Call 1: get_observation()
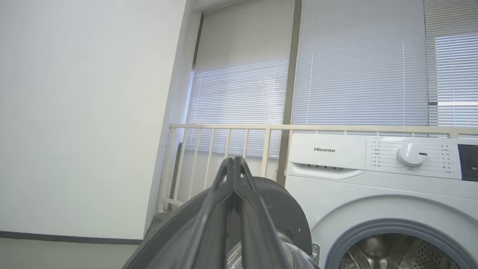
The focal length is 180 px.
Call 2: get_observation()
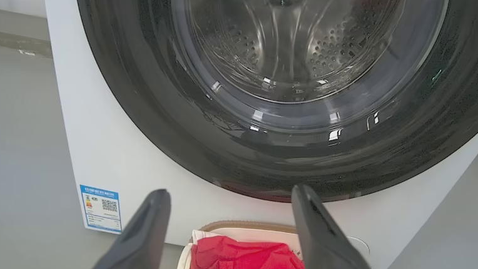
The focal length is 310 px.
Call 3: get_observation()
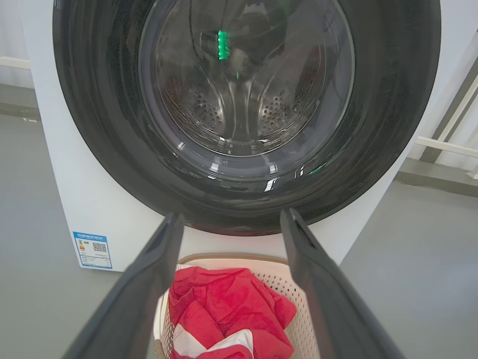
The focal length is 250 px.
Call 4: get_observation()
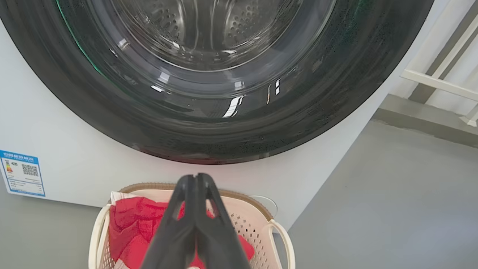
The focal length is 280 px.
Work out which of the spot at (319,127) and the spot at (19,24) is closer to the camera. The spot at (19,24).
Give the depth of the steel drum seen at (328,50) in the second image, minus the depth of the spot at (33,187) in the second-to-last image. -332 mm.
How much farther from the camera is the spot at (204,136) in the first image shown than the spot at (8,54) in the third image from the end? 600 mm.
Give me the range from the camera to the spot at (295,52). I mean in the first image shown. 1500 mm.
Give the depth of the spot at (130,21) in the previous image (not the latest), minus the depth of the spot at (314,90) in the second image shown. -116 mm.
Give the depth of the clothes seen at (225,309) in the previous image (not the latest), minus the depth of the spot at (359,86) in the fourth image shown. 71 mm.
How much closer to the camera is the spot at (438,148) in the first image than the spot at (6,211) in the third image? 232 mm.
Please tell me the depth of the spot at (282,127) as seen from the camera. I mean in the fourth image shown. 381 mm.
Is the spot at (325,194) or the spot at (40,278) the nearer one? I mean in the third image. The spot at (325,194).
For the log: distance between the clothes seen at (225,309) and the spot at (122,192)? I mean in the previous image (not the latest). 267 mm.
